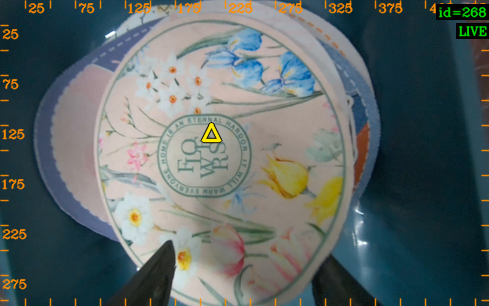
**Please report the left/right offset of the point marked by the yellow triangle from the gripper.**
left by 0.7 inches

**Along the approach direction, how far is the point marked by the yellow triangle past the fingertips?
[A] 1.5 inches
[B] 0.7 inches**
A

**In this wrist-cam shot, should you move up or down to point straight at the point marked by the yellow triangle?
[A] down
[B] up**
B

